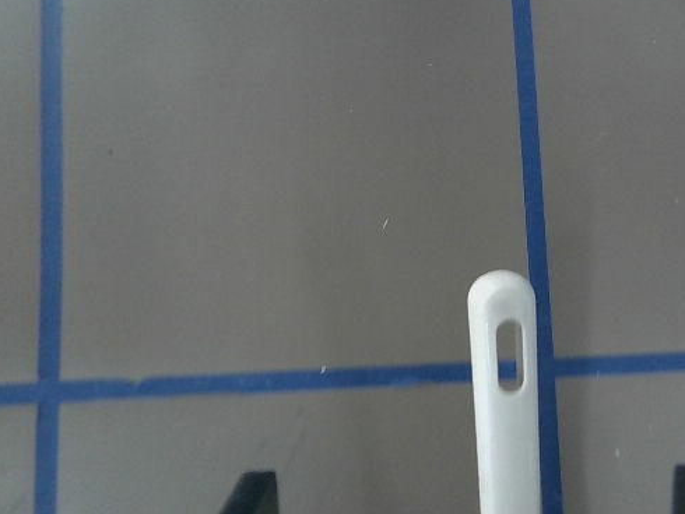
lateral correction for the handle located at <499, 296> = Right
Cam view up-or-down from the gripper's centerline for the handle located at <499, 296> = Up
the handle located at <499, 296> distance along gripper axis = 16.4 centimetres
